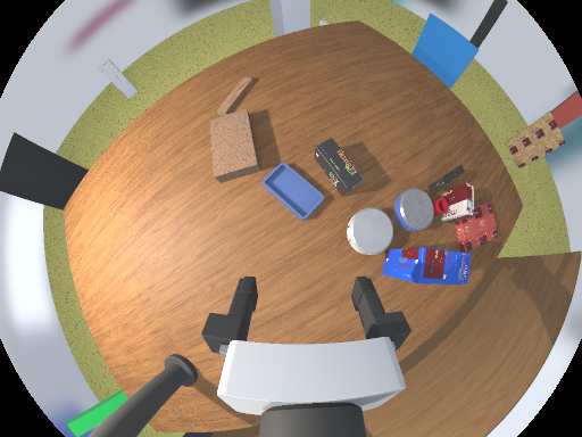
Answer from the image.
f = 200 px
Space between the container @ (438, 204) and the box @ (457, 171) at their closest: 21 millimetres
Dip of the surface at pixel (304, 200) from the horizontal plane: 0°
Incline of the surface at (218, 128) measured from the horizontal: 0°
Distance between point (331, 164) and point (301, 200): 89 millimetres
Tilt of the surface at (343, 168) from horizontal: 0°
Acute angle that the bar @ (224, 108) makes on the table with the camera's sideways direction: 66°
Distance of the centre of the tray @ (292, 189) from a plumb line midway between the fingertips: 146 millimetres
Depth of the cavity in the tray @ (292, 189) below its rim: 11 millimetres
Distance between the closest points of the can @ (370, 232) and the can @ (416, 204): 26 millimetres
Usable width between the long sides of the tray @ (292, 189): 52 millimetres
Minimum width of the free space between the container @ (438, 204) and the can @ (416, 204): 8 millimetres
